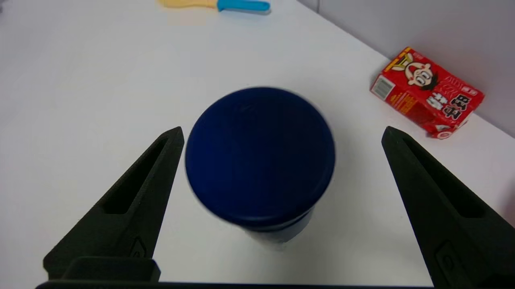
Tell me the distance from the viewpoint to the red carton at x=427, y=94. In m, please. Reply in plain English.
The distance from the camera to the red carton at x=427, y=94 is 0.263 m.
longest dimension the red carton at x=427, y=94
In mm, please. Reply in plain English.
Judging from the image, the red carton at x=427, y=94 is about 94 mm long.
